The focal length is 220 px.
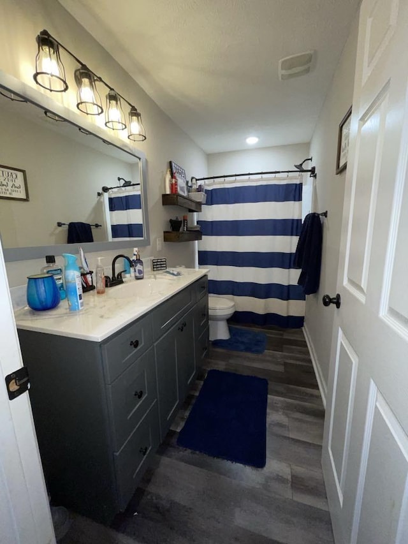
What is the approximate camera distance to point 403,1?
514 millimetres

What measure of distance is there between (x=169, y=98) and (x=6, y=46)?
124 centimetres

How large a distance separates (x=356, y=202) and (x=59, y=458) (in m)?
1.62

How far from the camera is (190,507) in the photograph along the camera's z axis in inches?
40.8

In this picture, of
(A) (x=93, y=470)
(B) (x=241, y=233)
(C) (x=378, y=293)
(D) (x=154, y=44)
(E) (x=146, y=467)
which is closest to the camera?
(C) (x=378, y=293)

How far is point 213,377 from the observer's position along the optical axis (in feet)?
6.28

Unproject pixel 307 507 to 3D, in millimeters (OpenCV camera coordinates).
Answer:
(482, 1096, 1027)

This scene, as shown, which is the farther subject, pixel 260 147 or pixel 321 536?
pixel 260 147

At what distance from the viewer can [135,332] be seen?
0.98 metres

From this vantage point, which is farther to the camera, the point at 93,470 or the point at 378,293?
the point at 93,470

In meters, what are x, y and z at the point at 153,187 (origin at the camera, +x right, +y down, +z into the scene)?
(-0.45, -0.76, 1.98)

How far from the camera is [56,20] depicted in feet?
3.66

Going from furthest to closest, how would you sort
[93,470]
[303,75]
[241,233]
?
[241,233]
[303,75]
[93,470]

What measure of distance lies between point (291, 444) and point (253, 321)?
170cm

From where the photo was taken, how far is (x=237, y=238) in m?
2.92

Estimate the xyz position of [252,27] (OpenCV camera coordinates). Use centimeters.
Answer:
(27, -139, 125)

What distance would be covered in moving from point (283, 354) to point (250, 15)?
253 cm

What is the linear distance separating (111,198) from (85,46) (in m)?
0.83

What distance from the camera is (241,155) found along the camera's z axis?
3.06m

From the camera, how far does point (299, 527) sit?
959mm

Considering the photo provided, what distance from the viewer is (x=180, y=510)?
102 cm

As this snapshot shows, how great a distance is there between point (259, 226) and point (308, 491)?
2.40m

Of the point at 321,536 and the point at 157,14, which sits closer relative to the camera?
the point at 321,536
